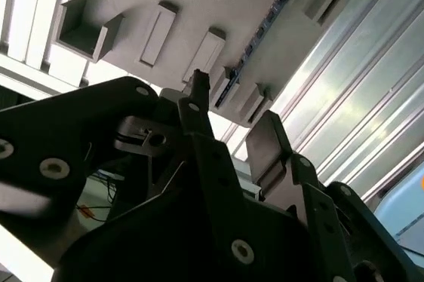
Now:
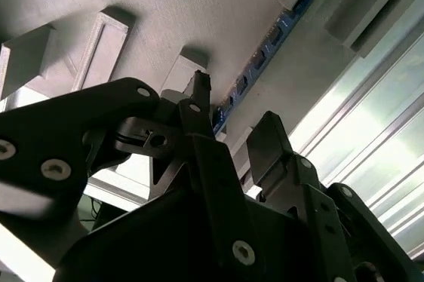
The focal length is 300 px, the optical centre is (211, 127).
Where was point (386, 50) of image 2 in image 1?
[345, 25]
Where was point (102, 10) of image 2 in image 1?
[159, 4]
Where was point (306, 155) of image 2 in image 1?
[295, 104]
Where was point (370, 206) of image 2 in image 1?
[344, 145]
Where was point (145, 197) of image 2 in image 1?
hidden
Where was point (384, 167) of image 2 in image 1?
[351, 112]
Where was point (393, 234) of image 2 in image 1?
[363, 167]
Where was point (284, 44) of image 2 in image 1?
[276, 23]
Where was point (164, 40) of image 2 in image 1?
[197, 22]
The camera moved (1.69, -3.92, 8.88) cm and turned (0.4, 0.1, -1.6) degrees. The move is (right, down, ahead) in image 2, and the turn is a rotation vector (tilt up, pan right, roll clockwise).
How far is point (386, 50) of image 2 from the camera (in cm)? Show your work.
Match in image 1: (345, 25)
Lens distortion: small
Without the rotation = (345, 25) rotated by (-0.4, -0.1, 1.6) degrees = (347, 31)
Shift in x = 347 - 386 = -39 px
Pixels from centre = 347 - 211 = 136 px
Depth = (focal length * move right - pixels from centre * move ahead) / shift = (300 * 1.69 - 136 * 8.88) / (-39) = (507 - 1207.68) / (-39) = -700.68 / (-39) = 18.0 cm
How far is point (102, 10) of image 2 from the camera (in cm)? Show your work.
Match in image 1: (159, 4)
Lens distortion: small
Without the rotation = (159, 4) rotated by (-0.4, -0.1, 1.6) degrees = (162, 5)
Shift in x = 162 - 102 = 60 px
Pixels from centre = 162 - 211 = -49 px
Depth = (focal length * move right - pixels from centre * move ahead) / shift = (300 * 1.69 - (-49) * 8.88) / 60 = (507 - (-435.12)) / 60 = 942.12 / 60 = 15.7 cm
